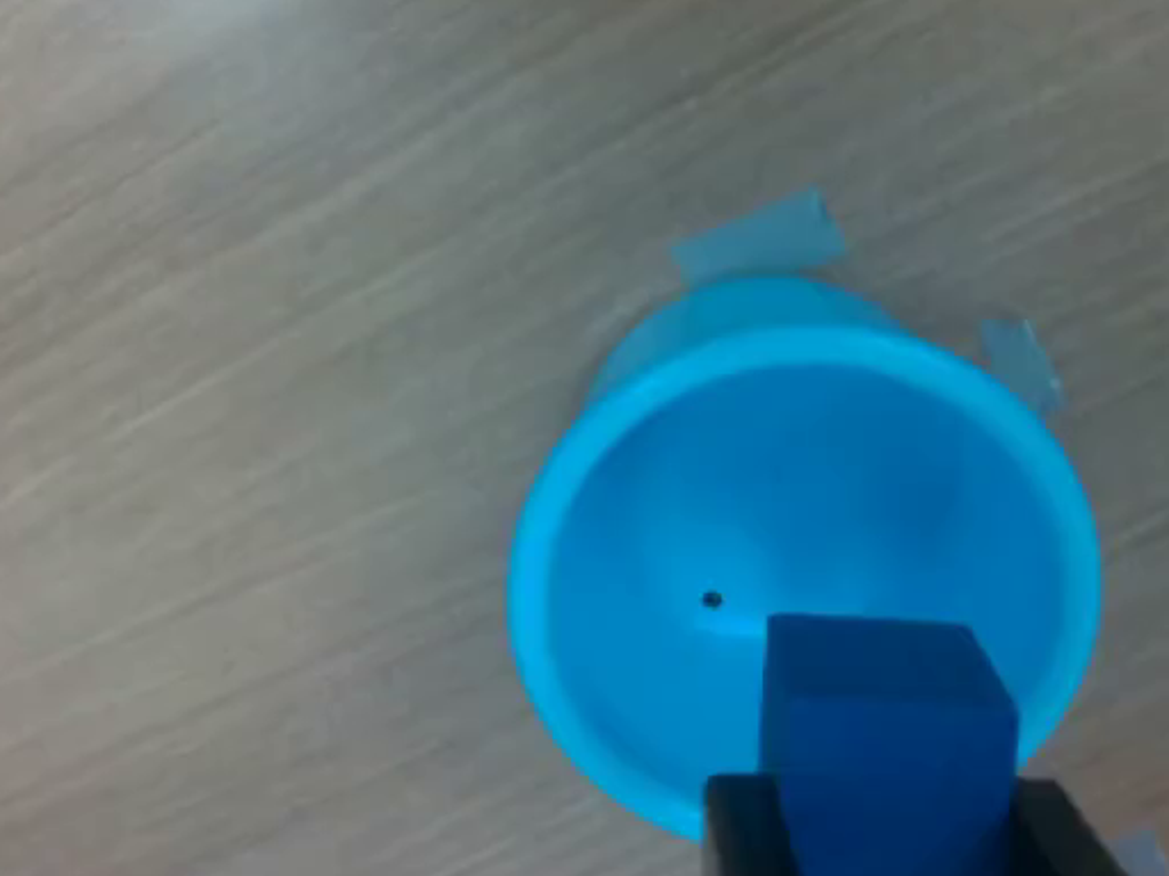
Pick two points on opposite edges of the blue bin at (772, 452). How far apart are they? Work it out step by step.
Physical size ≈ 9.7 cm
Edge pixels: (510, 605), (1075, 472)
Apparent size = √((1075 - 510)² + (605 - 472)²) = 580 px
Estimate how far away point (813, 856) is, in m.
0.152
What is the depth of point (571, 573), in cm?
26.3
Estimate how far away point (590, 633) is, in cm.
26.8
